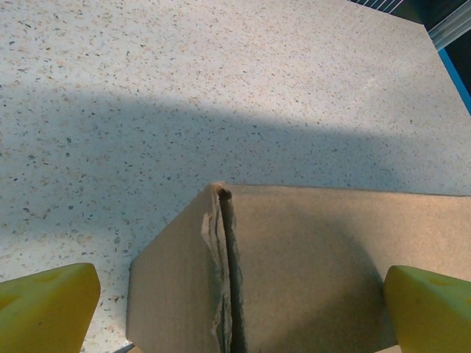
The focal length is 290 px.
<question>Measure how far the cardboard at 260,268 sits above or below the gripper's centerline in the wrist view. Measure in inches.</question>
<answer>0.6 up</answer>
<question>Need the left-right offset of the cardboard at 260,268 wrt the fingertips. Measure in inches.</question>
<answer>0.2 to the right</answer>
